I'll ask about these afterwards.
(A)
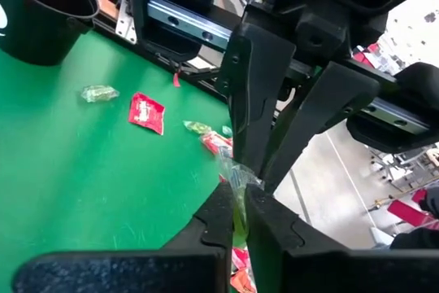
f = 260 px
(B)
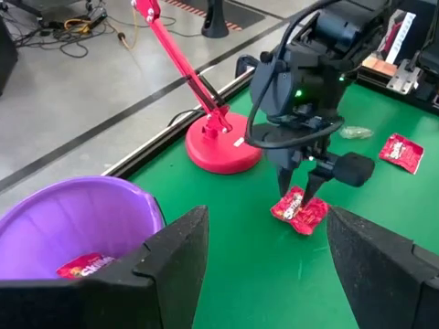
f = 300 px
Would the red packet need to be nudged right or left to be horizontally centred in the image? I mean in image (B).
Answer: Left.
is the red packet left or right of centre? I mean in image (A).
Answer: Left.
